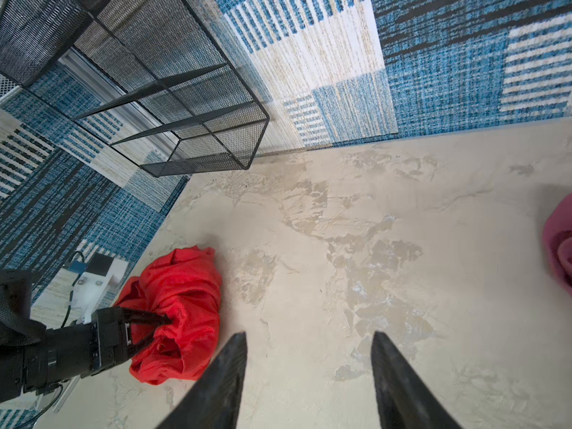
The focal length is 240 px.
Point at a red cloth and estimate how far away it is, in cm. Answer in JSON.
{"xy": [175, 289], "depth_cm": 37.1}
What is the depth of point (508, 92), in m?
0.325
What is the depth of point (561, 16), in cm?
25.4
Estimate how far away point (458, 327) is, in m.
0.242
